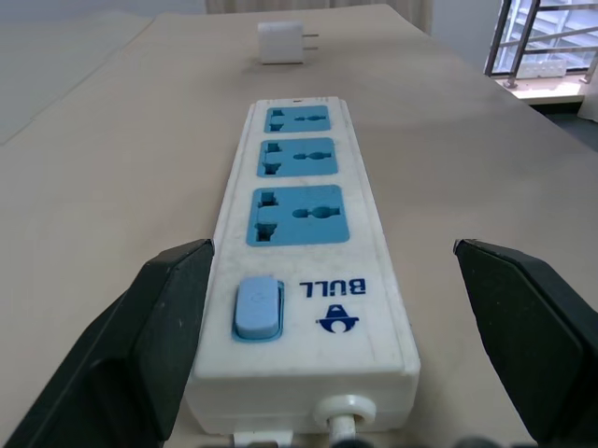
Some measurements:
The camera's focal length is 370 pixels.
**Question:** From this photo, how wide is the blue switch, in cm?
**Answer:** Around 1.3 centimetres across.

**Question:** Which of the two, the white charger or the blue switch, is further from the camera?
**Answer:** The white charger lies farther out.

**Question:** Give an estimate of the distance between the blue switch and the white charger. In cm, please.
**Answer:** They're about 34.2 centimetres apart.

